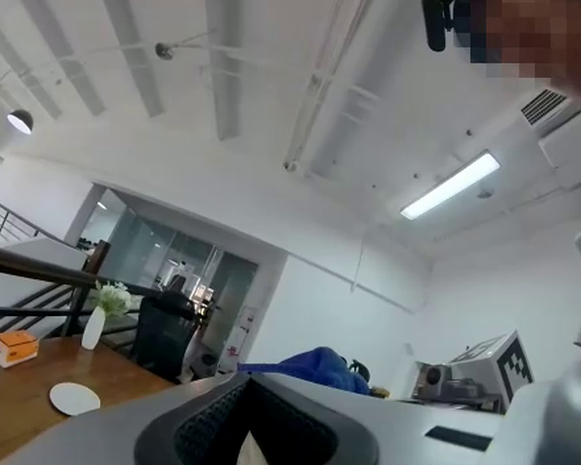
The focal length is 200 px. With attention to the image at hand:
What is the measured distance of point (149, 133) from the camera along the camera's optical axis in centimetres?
290.3

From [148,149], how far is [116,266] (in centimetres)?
295.6

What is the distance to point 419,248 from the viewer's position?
3.373 metres

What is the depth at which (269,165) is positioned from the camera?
3.156m

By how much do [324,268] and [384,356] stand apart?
5.383 feet

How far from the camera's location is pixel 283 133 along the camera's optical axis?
112.87 inches

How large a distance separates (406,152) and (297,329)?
258.8 centimetres

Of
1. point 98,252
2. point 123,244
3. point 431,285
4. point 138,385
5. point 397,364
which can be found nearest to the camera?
point 138,385

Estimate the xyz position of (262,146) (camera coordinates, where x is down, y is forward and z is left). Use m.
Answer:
(-1.386, 3.168, 0.402)

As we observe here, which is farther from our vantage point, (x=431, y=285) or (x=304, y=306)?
(x=431, y=285)

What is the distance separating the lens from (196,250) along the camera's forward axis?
429.5 cm

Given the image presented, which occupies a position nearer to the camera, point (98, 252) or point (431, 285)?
point (98, 252)

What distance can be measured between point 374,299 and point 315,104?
2.639 meters

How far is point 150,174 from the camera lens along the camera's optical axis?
264.3 centimetres

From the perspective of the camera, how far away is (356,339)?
2.565 meters

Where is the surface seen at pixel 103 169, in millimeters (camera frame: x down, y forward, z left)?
(-1273, 2486, 3043)

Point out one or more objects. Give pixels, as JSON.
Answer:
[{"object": "plate", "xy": [73, 398]}]

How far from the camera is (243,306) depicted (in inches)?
161.05
